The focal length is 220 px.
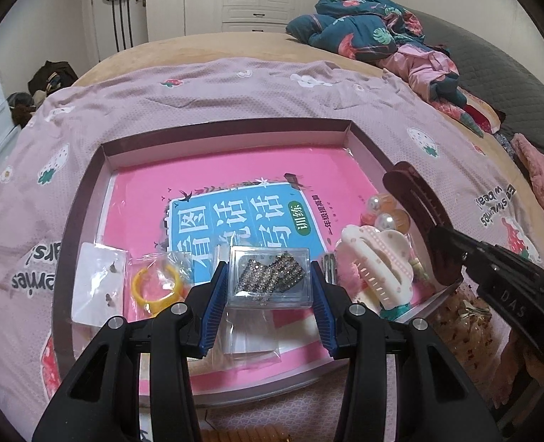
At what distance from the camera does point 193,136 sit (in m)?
0.207

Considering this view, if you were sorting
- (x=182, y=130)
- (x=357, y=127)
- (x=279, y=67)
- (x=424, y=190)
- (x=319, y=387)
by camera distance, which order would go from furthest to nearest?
(x=279, y=67) → (x=357, y=127) → (x=182, y=130) → (x=424, y=190) → (x=319, y=387)

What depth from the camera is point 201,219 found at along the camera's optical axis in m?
0.174

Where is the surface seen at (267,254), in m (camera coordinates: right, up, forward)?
(-0.002, -0.018, 0.116)

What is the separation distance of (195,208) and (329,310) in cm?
14.1

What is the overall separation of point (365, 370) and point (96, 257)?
17.7cm

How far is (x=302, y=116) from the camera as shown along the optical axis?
0.946 feet

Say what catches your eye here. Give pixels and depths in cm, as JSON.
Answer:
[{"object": "pink book", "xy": [232, 166], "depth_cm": 21.8}, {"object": "shallow box", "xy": [228, 126], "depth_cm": 21.2}]

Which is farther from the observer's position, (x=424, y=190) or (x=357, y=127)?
(x=357, y=127)

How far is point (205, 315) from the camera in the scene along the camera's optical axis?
76 millimetres

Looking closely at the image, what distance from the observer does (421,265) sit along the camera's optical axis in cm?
17.4

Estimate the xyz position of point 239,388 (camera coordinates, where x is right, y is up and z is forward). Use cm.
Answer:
(-1.9, -10.3, 10.5)

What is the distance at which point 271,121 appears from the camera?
222 millimetres

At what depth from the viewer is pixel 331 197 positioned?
20.8 centimetres

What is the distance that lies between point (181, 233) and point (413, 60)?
1.077 meters

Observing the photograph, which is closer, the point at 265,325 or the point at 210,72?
the point at 265,325

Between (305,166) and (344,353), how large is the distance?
7.86 inches

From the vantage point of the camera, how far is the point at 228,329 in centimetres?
11.4
